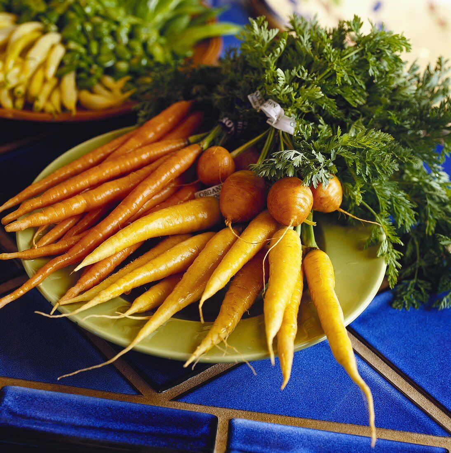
- Depth to the orange carrot at column 98, row 175, please. Give it in m. Tell me briefly.
- 0.575m, roughly.
- distance from camera to the green plate, in m? Tell me briefly.
- Maybe 0.463m.
- Can you tell me whether the yellow carrot at column 333, row 319 or the white tag at column 273, row 113 is closer to the camera? Tell me briefly.
- The yellow carrot is nearer.
